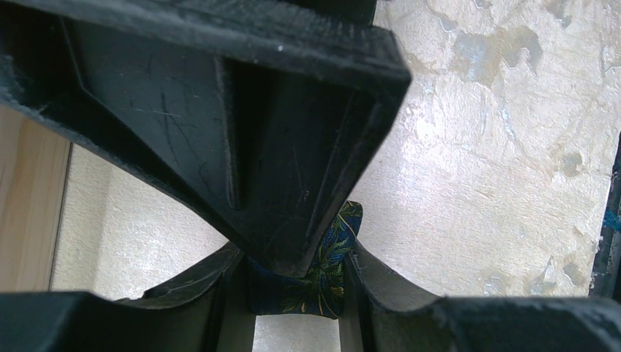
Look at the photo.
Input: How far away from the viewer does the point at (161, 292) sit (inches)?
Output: 2.8 inches.
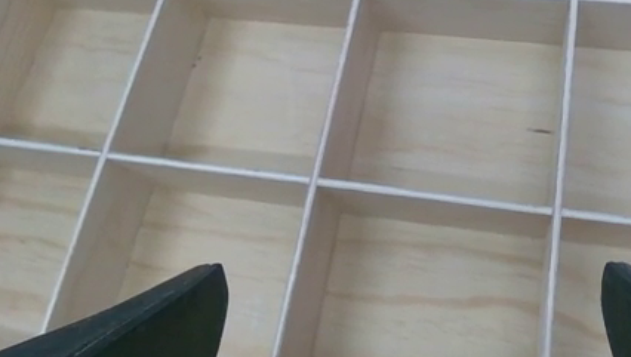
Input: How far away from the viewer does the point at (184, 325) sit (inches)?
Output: 5.0 inches.
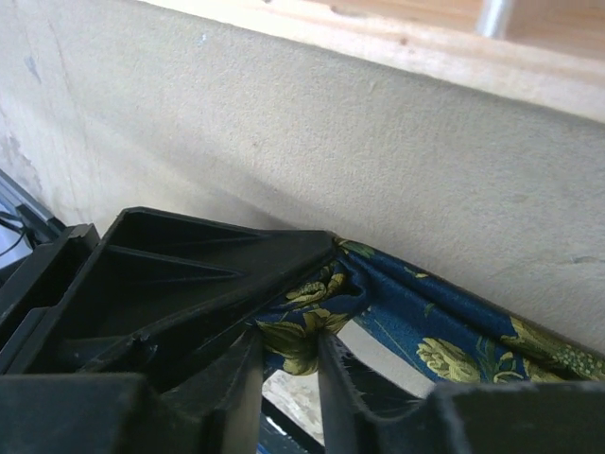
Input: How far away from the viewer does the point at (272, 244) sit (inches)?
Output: 6.3 inches.
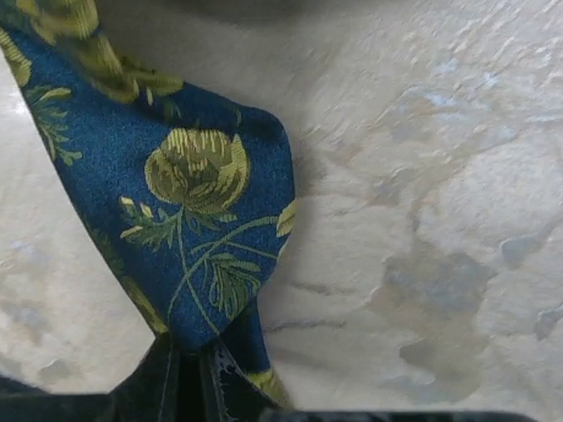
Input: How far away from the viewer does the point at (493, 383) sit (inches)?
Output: 5.8 inches.
